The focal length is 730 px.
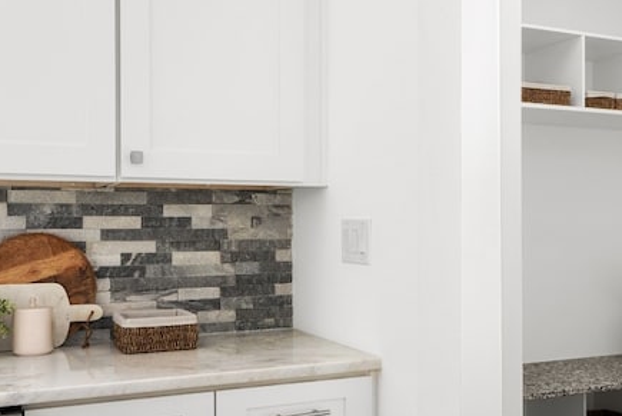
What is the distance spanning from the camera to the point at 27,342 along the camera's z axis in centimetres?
199

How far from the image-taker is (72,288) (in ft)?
7.14

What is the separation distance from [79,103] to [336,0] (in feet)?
2.59

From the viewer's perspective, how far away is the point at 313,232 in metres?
2.32

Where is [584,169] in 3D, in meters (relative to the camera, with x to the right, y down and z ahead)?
(1.61, -0.23, 4.25)

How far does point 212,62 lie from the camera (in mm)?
2052

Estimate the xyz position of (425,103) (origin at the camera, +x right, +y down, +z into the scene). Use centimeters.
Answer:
(28, -26, 178)

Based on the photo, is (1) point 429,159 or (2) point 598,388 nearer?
(1) point 429,159

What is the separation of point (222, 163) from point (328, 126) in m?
0.35

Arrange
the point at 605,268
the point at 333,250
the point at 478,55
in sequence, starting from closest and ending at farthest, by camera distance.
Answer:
1. the point at 333,250
2. the point at 478,55
3. the point at 605,268

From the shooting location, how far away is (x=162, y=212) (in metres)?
2.31

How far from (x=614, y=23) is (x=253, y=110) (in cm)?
316

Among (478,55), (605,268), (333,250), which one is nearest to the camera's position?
(333,250)

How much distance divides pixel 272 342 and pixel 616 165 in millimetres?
3033

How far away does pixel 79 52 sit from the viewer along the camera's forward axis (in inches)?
75.6

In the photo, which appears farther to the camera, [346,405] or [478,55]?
[478,55]

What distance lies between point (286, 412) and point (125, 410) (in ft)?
1.28

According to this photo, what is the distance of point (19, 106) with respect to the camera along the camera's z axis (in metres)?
1.87

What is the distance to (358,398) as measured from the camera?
1896 mm

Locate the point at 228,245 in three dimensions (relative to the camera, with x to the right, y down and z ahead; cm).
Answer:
(-27, 12, 240)

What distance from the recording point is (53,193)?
86.1 inches

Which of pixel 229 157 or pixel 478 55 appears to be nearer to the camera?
pixel 229 157

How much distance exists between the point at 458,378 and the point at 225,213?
3.15 feet
